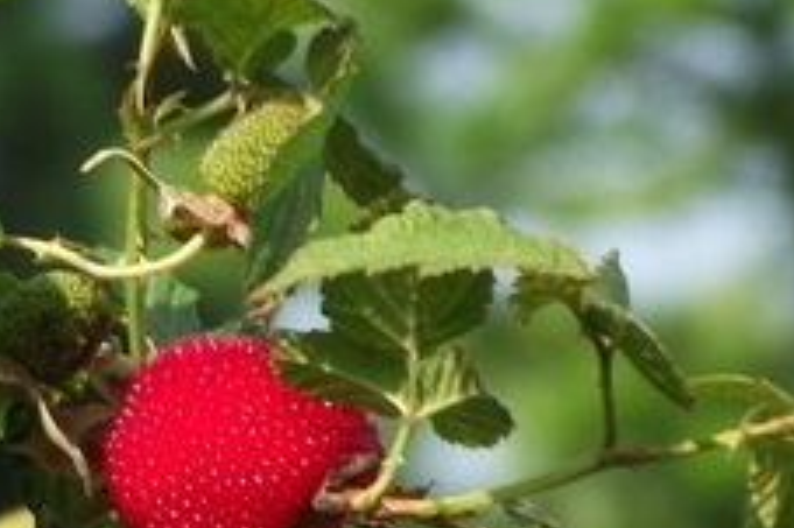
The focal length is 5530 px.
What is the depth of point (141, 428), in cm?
47.6
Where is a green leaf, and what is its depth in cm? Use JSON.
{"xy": [428, 250], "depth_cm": 46.0}
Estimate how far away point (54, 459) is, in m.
0.492
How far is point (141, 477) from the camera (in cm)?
47.4
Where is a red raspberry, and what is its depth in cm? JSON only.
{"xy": [225, 456], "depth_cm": 46.8}
